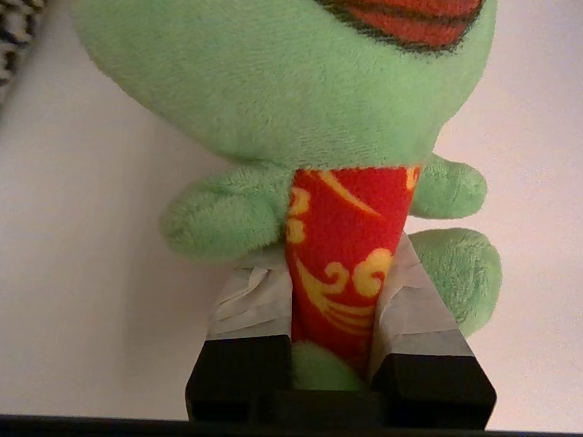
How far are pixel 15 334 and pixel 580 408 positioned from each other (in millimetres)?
249

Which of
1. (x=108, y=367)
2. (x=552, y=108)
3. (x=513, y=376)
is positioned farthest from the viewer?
(x=552, y=108)

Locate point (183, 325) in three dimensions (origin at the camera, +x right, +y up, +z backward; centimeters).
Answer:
(-4.2, -4.2, -15.3)

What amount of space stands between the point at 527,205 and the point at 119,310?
0.227m

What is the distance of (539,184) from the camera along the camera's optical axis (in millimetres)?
245

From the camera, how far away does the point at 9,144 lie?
0.529ft

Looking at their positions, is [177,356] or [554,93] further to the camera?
[554,93]

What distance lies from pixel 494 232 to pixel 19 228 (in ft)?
0.745

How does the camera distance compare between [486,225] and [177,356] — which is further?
[486,225]

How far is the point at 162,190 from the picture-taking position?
172mm

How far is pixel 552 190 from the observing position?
246 millimetres

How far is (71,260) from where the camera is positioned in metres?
0.151

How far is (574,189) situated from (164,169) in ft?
0.821

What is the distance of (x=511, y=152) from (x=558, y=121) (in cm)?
6.2

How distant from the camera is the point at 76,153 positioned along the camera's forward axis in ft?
0.550

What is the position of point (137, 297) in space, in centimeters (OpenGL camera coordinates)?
(-6.0, -3.1, -15.2)

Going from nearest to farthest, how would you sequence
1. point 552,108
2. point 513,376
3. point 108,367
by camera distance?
1. point 108,367
2. point 513,376
3. point 552,108

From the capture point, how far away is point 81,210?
0.159m

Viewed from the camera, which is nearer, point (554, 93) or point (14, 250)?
point (14, 250)

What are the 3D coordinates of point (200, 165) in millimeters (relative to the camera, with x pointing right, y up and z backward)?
(-42, 24, -182)

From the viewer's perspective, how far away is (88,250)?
0.154 m

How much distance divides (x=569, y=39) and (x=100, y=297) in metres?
0.392

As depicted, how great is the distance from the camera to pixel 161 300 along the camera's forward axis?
0.506ft
